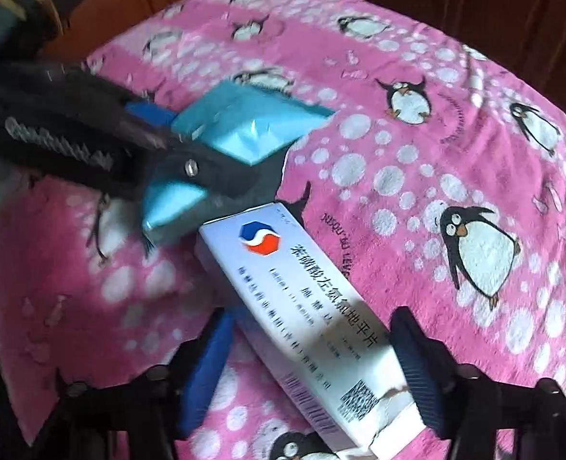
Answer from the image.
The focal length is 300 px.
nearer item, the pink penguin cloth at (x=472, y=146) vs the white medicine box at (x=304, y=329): The white medicine box
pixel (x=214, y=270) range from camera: 12.6 centimetres
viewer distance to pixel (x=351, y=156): 16.4 centimetres
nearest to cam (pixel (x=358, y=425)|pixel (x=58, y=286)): Pixel (x=358, y=425)
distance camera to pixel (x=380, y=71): 19.7 centimetres
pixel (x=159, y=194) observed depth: 12.3 centimetres
